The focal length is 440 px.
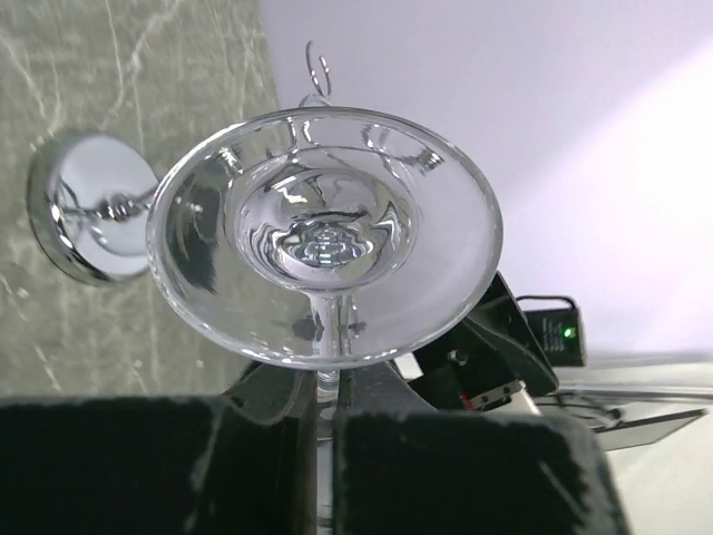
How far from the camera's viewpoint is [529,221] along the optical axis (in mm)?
860

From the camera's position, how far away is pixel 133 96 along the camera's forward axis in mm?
471

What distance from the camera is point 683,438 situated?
0.952 m

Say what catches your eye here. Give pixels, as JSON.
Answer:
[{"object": "chrome wire wine glass rack", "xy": [89, 212]}, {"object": "clear wine glass", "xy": [323, 234]}]

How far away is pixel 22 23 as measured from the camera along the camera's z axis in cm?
35.8

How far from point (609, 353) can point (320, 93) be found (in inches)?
32.34

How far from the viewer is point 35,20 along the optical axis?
1.211ft

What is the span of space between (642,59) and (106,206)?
32.51 inches

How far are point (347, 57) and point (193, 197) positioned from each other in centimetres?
77.0

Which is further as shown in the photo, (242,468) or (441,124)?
(441,124)

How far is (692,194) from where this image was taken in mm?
785

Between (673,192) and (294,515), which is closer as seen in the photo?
(294,515)

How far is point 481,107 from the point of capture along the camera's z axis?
2.593 ft

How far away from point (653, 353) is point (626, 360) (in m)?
0.053

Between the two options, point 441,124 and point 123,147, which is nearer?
point 123,147

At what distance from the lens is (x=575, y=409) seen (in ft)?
3.145

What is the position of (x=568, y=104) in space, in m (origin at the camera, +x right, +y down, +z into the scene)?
(0.376, -0.292, 0.761)

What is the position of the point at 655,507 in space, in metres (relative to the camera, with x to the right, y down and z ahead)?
(0.718, 0.567, 1.031)
